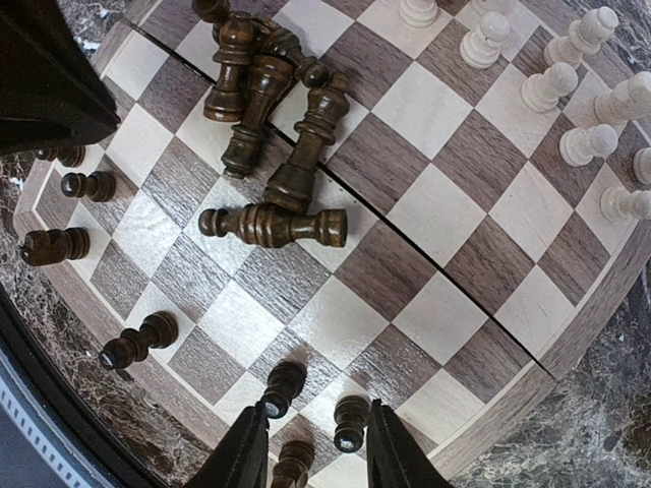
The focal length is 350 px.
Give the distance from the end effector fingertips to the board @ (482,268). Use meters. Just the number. 0.085
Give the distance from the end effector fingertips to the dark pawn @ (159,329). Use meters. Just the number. 0.085
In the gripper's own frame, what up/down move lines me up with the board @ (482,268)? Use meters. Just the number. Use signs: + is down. -0.023
